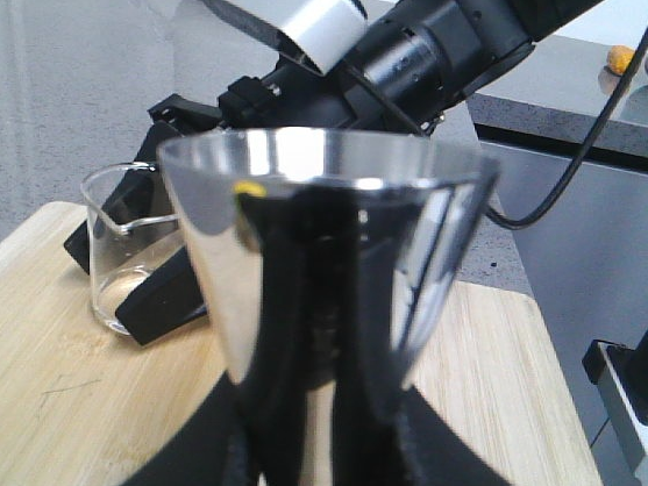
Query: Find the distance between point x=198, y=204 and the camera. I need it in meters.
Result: 0.067 meters
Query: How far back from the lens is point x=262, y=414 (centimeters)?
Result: 8.0 centimeters
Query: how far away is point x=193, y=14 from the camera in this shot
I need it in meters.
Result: 0.848 meters
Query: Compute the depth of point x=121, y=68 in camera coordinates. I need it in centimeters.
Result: 59.1 centimeters
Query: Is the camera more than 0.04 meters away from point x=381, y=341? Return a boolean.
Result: true
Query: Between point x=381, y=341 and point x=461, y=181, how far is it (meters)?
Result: 0.023 meters
